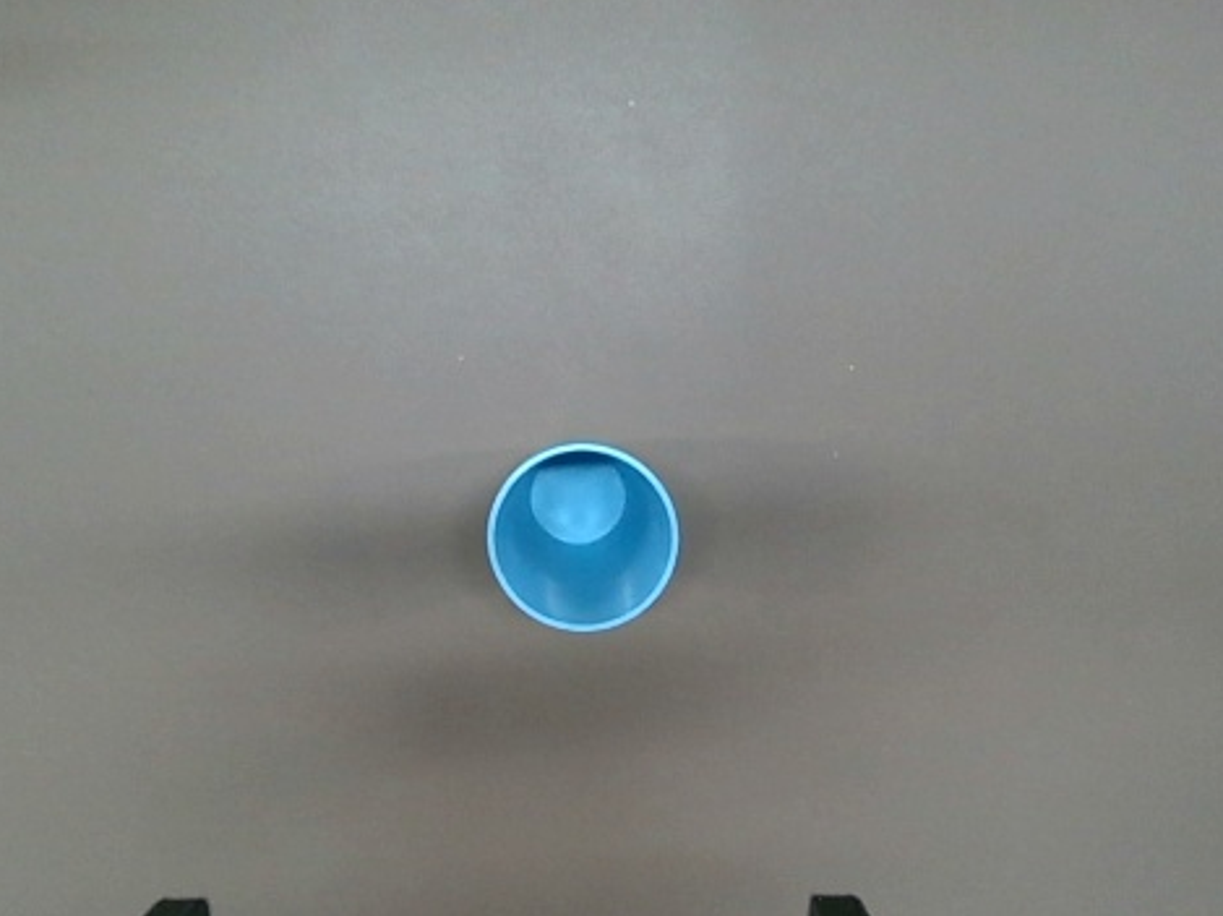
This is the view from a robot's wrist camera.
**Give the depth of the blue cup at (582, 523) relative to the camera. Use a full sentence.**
Along the camera's viewing axis, the blue cup at (582, 523) is 0.518 meters out.

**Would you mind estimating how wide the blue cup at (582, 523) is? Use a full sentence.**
The blue cup at (582, 523) is roughly 0.088 meters across.

